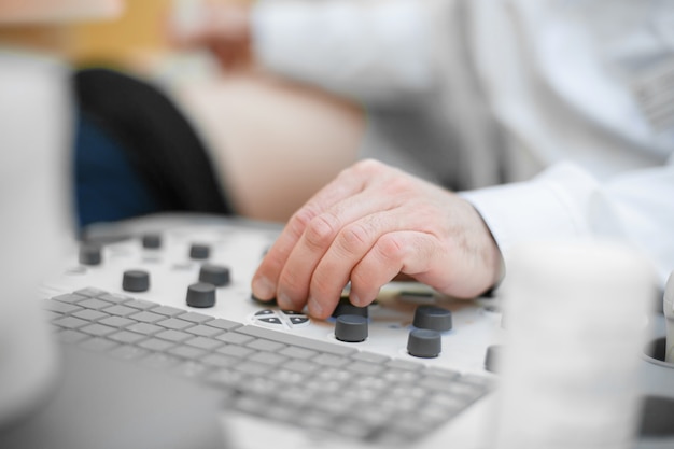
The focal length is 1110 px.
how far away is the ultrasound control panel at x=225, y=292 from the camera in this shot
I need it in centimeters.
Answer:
I'd say 72.2 cm.
